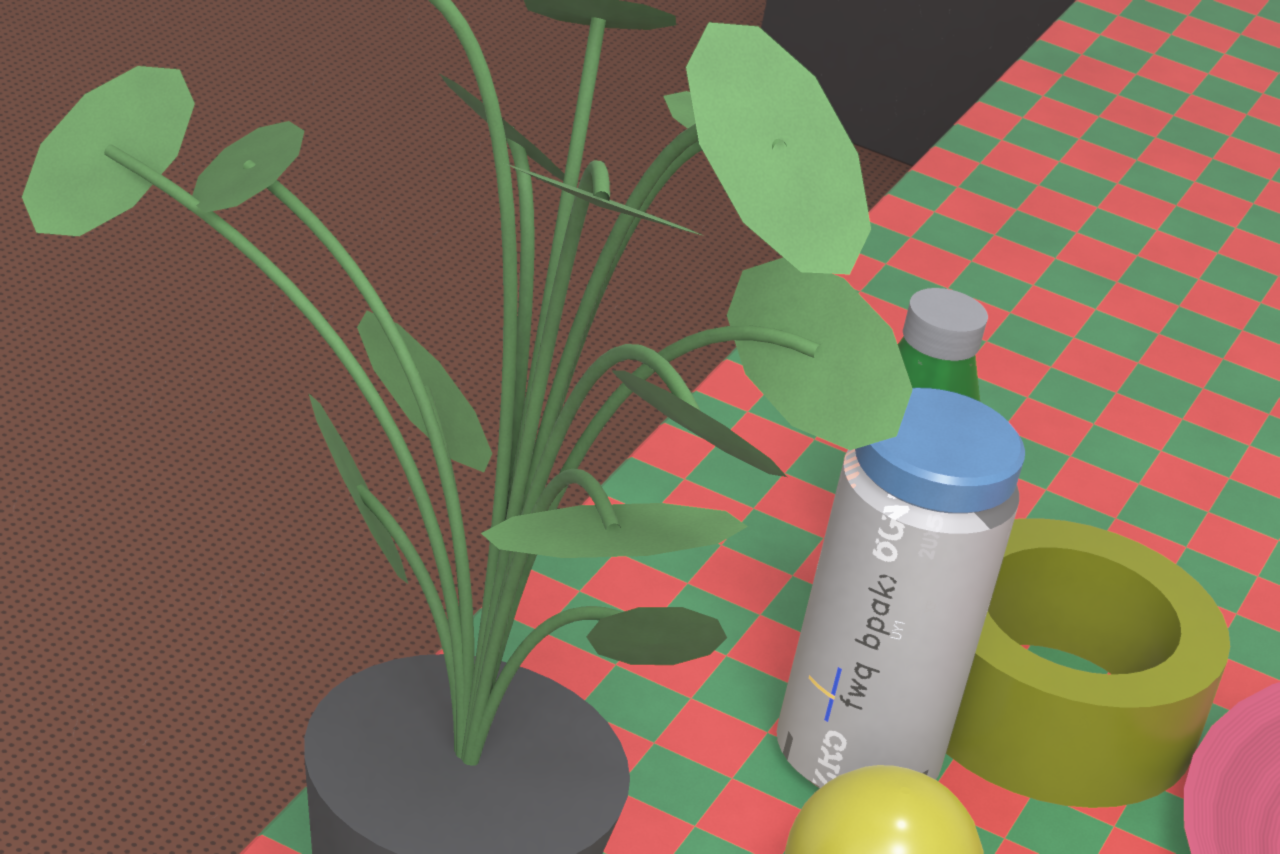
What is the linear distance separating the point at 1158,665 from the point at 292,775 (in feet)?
3.843

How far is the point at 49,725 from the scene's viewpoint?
2176mm

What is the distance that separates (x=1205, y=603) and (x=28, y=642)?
129.8cm

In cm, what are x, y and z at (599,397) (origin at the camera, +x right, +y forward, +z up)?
(-3.6, 265.2, 2.6)

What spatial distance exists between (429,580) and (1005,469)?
0.692 ft

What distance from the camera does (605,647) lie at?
867 mm

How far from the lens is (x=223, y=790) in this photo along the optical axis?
2.150m

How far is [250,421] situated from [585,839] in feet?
5.444

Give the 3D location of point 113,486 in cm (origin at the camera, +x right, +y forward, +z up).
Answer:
(-42.4, 242.5, -4.8)

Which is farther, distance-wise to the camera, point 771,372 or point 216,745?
point 216,745

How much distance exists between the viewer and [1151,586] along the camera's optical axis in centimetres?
114.6

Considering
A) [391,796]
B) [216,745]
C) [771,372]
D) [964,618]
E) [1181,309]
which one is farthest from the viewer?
[216,745]

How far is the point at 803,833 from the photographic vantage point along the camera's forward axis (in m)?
0.995

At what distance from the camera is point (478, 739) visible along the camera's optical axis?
920mm

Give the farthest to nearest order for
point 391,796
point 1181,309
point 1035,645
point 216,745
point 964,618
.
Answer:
point 216,745 → point 1181,309 → point 1035,645 → point 964,618 → point 391,796

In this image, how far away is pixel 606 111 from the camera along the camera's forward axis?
10.150 ft

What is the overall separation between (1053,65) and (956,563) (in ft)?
2.142

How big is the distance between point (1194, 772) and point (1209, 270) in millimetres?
418

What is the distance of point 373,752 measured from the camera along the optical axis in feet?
3.031

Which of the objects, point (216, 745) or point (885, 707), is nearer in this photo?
point (885, 707)

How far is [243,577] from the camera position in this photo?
235.6 centimetres

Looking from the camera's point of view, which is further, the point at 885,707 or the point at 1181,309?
the point at 1181,309

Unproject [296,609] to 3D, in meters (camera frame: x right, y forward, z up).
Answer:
(-0.266, 2.334, -0.141)
